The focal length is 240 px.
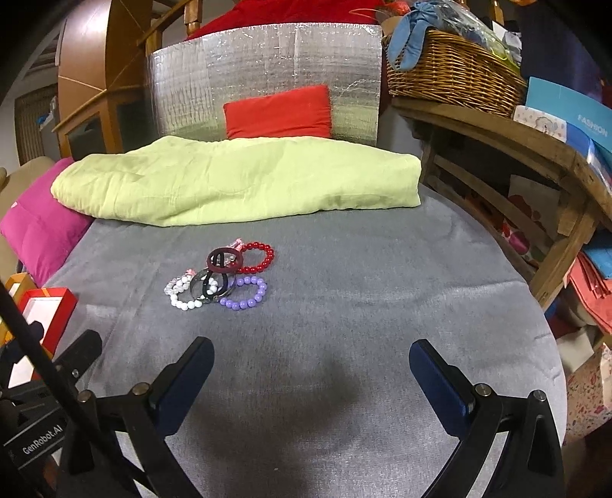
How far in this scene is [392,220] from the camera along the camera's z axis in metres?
0.411

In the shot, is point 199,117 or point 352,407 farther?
point 199,117

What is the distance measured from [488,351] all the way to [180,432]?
1.094 feet

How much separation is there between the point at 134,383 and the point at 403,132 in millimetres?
1157

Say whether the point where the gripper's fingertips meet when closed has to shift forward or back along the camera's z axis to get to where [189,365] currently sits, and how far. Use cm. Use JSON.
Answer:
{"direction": "back", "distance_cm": 4.6}

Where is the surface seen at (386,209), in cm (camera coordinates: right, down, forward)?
(15.3, -12.1, 44.3)

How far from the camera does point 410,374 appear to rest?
0.648 ft

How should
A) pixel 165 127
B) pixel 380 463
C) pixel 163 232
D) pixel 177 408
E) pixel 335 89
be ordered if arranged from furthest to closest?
pixel 165 127
pixel 335 89
pixel 163 232
pixel 380 463
pixel 177 408

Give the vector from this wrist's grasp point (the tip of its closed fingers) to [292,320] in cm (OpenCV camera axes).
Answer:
(-2.0, 1.8, 12.1)

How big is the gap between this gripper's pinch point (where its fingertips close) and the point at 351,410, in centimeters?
10.2

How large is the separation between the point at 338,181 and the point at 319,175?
0.124 ft

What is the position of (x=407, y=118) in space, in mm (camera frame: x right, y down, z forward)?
(421, -650, 794)

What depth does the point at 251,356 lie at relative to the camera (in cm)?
21.6

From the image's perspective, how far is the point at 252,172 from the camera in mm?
423

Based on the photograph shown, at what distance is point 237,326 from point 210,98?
97.0cm

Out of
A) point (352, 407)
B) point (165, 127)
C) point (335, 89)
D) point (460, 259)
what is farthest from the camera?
point (165, 127)

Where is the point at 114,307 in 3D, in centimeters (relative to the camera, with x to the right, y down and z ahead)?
(-29.1, 5.6, 25.6)

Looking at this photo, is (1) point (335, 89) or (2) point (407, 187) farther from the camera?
(1) point (335, 89)

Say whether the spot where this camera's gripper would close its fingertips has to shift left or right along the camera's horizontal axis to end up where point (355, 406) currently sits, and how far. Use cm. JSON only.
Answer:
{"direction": "right", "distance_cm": 3.9}

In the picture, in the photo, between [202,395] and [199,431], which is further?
[202,395]

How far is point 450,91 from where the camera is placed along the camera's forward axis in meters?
0.385

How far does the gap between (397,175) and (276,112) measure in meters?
0.599

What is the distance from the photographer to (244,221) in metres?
0.411

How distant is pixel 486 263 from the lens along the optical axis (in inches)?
12.63

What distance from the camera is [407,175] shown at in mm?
395

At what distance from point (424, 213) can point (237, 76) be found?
871 mm

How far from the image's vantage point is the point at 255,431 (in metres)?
0.159
